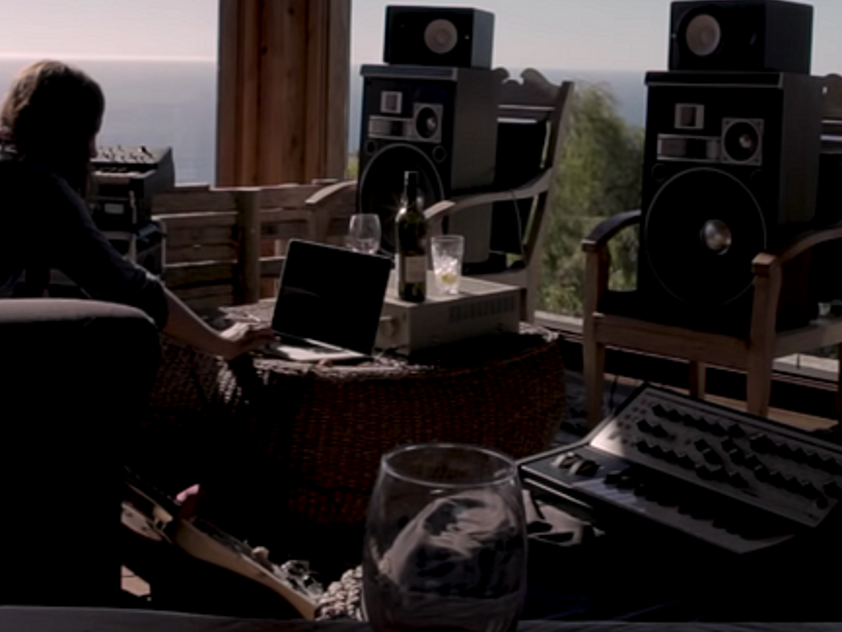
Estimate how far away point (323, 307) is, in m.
2.893
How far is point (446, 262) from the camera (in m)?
3.188
